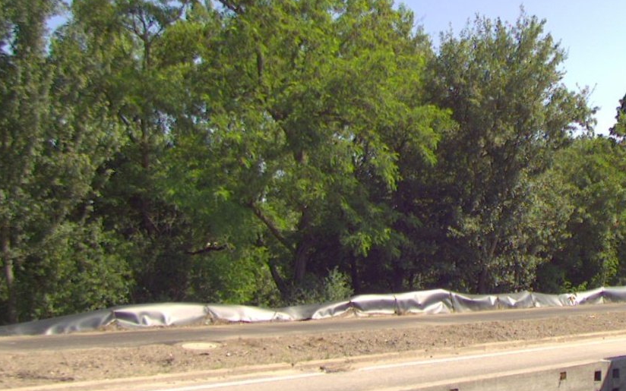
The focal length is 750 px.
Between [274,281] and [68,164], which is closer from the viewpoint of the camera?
[68,164]

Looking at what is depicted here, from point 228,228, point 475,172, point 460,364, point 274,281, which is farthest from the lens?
point 475,172

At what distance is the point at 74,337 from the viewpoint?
39.3ft

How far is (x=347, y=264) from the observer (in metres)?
22.8

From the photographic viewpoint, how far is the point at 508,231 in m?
23.6

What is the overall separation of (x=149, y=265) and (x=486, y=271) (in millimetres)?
10128

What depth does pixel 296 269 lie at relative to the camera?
20.8 metres

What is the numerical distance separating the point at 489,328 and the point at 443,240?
25.5ft

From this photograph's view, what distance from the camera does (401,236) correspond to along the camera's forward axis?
2013cm

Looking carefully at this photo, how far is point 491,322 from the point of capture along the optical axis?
589 inches

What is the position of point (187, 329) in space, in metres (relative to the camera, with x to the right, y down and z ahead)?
(-2.20, 2.29, 13.51)

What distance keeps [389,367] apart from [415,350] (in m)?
1.50

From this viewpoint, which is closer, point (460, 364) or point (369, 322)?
point (460, 364)

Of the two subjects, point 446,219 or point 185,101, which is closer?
point 185,101

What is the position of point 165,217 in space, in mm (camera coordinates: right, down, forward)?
(-3796, 578, 20273)

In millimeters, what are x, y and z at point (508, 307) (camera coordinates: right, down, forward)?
(5188, 2846, 19375)

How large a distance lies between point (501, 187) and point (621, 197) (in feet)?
15.8

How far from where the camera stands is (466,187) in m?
25.6

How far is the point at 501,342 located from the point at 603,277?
14888mm

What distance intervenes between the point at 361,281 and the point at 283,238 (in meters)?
3.44

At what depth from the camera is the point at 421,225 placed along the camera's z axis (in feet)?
72.6

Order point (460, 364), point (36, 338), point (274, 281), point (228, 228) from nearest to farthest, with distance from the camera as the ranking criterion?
point (460, 364) < point (36, 338) < point (228, 228) < point (274, 281)

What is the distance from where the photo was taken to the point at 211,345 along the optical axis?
1117 cm
